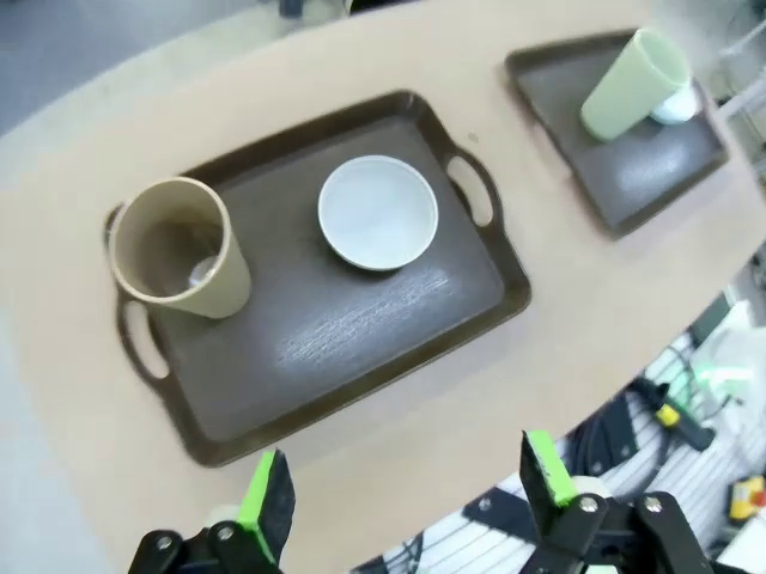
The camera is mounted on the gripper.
Query: If the white bowl at (376, 213) marks the destination, how far should the tan tumbler at (178, 244) travel left/right, up/down and forward/back as the camera sees it? Report lengths in cm. Count right and up and forward as positive. Format: JSON
Result: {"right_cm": 18.1, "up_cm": 3.8, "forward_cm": 7.5}
Query: I need to know whether the white bowl at (376, 213) is too wide for fingers that open to 15cm. Is it? Format: JSON
Result: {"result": false}
